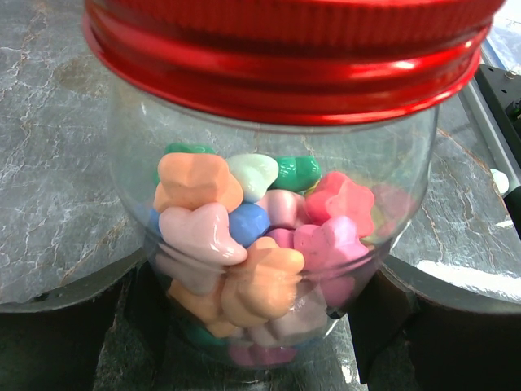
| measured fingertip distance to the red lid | 10.1 centimetres |
